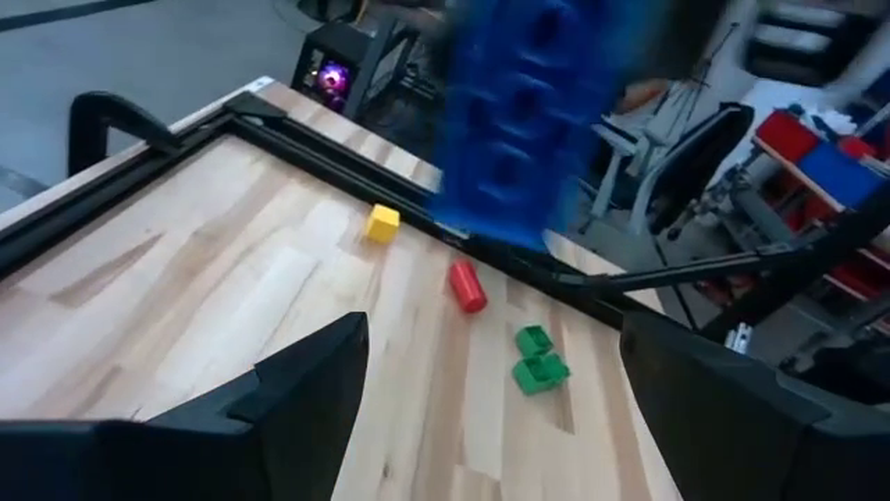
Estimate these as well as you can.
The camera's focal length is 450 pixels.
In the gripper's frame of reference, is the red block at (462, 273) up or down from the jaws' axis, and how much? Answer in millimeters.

147 mm down.

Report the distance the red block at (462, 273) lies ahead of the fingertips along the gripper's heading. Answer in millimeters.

Approx. 397 mm.

